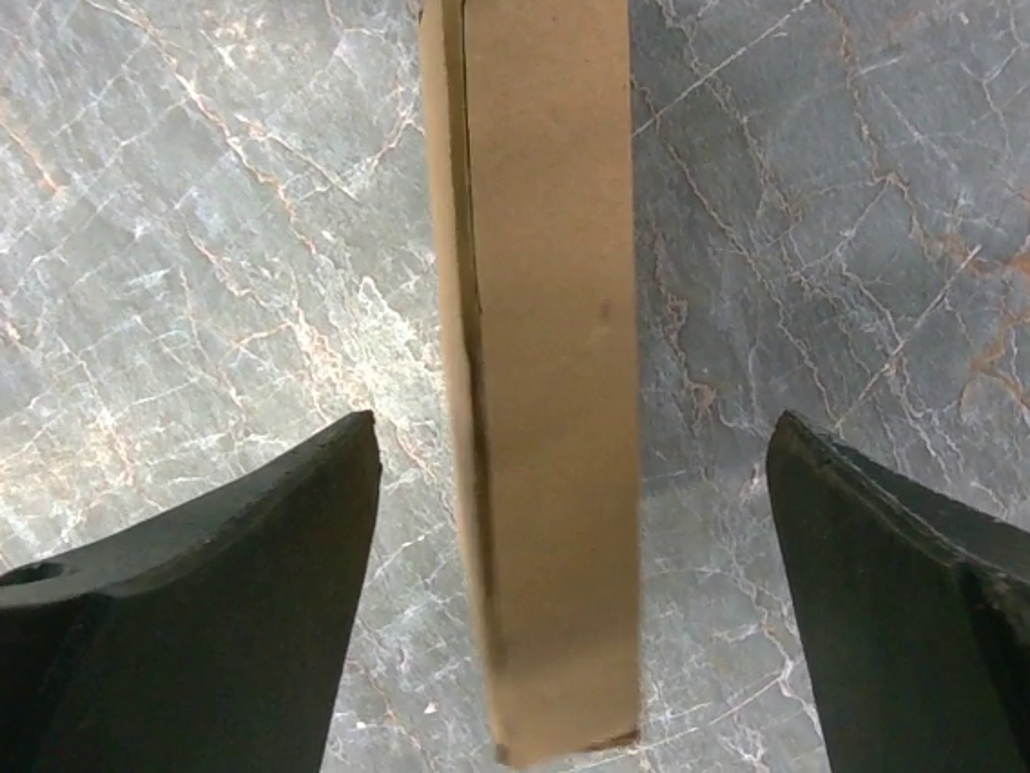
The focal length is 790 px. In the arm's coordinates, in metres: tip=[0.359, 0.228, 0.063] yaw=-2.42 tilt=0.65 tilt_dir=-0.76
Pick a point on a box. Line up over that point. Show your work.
Box: at (523, 28)
Going straight down, the gripper lands at: (571, 428)
Error right in the image ≈ -0.004 m
Error up in the image ≈ 0.067 m
Image right, in the arm's axes = (cos(yaw), sin(yaw)) = (cos(-2.42), sin(-2.42)) = (-0.751, -0.661)
Image up, in the arm's axes = (-sin(yaw), cos(yaw)) = (0.661, -0.751)
Move = error right × image right + error up × image up = -0.004 × (-0.751, -0.661) + 0.067 × (0.661, -0.751) = (0.047, -0.048) m
New position = tip + move = (0.359, 0.228) + (0.047, -0.048) = (0.406, 0.180) m
Distance to move = √(0.047² + (-0.048)²) = 0.067 m
Lined up before moving (within 0.02 m)? 0.067 ≥ 0.02, so no
